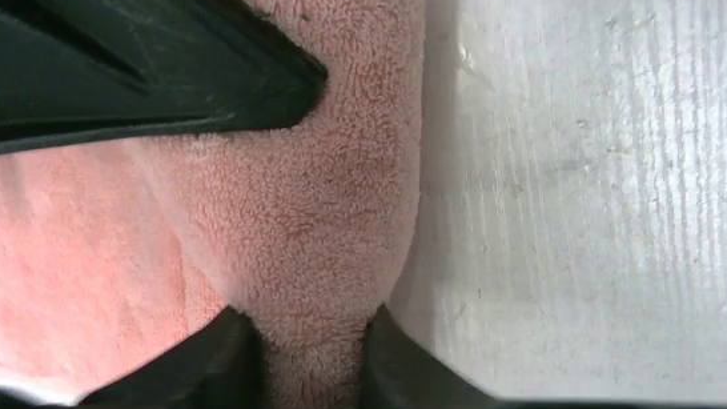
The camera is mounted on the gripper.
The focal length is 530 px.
Query: Suppose you drive the end effector forward by 33 mm. Would you still come up short of the towel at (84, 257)?
Result: yes
Query: If I wanted my jaws lined up with the towel, how far would I slide sideways (millimetres)?
Result: Looks like 97 mm to the left.
